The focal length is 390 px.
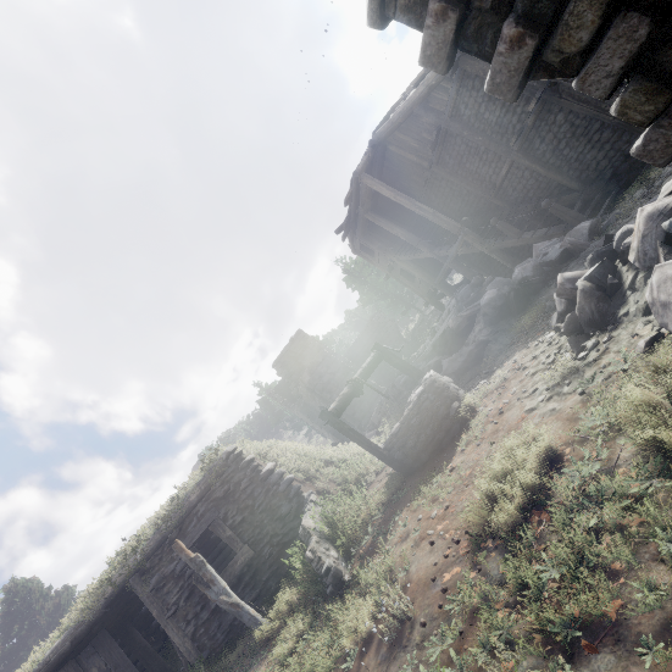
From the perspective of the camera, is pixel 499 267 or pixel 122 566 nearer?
pixel 122 566

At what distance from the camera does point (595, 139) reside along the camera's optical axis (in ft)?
42.1

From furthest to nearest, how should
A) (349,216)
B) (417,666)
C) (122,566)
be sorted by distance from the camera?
(349,216), (122,566), (417,666)

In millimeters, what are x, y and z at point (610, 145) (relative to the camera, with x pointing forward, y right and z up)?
(12743, 8598, 5948)

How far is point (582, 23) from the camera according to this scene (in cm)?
362

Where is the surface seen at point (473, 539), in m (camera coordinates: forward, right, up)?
(3.68, 1.30, -1.93)

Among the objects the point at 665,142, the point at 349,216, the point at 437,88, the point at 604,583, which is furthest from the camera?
the point at 349,216

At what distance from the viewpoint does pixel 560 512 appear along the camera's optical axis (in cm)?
312

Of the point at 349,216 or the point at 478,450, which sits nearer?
the point at 478,450

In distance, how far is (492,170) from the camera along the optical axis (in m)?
16.0

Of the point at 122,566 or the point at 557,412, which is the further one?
the point at 122,566

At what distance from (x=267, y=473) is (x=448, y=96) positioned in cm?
1437

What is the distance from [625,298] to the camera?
201 inches

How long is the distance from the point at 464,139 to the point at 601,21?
44.2 feet

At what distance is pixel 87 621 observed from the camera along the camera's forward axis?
26.5 ft

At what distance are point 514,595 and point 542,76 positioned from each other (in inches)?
193

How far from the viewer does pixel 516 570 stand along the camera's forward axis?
2975 mm

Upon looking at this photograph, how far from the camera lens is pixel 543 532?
10.5 ft

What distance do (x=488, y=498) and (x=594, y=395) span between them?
1.49 m

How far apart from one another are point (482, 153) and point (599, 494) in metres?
15.6

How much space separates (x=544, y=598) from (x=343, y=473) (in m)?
7.15

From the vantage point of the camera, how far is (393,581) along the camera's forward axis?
13.7ft

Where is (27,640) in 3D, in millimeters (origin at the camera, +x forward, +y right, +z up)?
(33779, -28089, -27780)
